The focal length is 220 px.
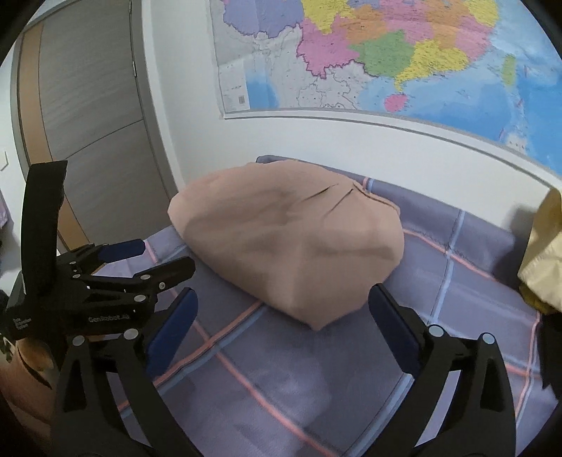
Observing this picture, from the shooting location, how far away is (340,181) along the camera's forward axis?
29.3 cm

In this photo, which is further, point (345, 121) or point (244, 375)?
point (345, 121)

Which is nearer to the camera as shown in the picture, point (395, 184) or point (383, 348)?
point (383, 348)

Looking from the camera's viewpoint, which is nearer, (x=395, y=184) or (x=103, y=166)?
(x=395, y=184)

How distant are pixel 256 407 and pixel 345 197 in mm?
255

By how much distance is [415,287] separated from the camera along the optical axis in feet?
0.651

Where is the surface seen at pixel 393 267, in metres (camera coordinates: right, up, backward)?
(0.123, -0.043, -0.213)

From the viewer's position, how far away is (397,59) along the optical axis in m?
0.188

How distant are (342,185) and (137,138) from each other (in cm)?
110.8

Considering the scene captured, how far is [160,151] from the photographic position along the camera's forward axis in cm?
97.9

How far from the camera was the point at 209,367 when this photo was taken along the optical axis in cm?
15.7

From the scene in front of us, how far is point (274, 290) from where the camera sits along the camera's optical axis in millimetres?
202

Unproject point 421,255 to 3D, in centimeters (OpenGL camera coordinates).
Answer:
(17.8, -3.4, -23.2)

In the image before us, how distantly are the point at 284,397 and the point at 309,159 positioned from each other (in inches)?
15.29

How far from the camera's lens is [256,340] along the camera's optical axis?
18.0cm

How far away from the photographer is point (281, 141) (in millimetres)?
436

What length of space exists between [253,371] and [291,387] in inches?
1.39
